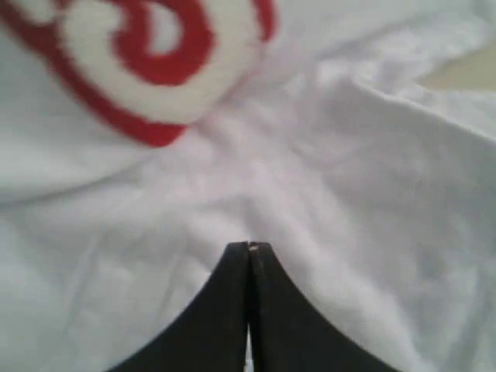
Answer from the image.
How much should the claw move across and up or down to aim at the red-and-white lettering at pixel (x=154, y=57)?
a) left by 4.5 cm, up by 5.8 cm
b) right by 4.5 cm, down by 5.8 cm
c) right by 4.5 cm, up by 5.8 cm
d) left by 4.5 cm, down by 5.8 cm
a)

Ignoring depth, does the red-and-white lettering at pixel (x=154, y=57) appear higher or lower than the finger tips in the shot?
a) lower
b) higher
b)

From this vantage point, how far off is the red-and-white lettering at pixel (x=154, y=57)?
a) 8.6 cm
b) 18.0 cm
b)

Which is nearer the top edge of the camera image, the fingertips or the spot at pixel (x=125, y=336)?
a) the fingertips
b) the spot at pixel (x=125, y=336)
a)

